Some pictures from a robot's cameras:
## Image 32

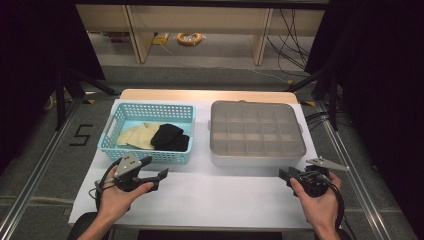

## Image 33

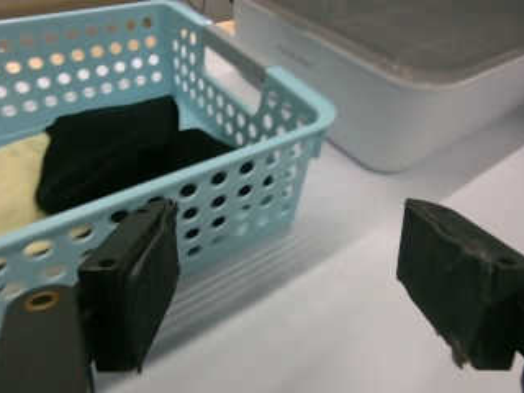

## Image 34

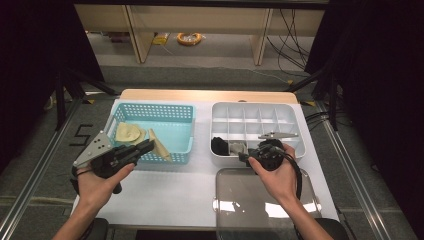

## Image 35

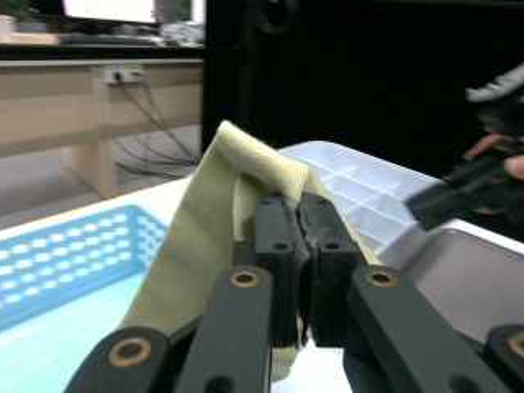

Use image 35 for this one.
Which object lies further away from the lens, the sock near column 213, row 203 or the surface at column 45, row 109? The surface at column 45, row 109
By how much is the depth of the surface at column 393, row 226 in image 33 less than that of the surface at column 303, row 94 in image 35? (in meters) 1.168m
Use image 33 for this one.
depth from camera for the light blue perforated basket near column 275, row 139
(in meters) Approx. 0.164m
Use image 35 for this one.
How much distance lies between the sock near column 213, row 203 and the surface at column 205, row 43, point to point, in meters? Approx. 1.408m
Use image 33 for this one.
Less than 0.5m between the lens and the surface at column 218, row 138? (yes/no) Yes
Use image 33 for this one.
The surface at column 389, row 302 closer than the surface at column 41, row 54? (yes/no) Yes
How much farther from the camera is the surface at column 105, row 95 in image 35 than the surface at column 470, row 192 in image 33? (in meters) 1.317m
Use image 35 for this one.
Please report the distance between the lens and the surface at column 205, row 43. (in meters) Approx. 1.391m
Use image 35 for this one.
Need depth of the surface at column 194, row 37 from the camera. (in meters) Approx. 1.884m
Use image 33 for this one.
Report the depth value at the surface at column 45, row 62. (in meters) Approx. 0.266m
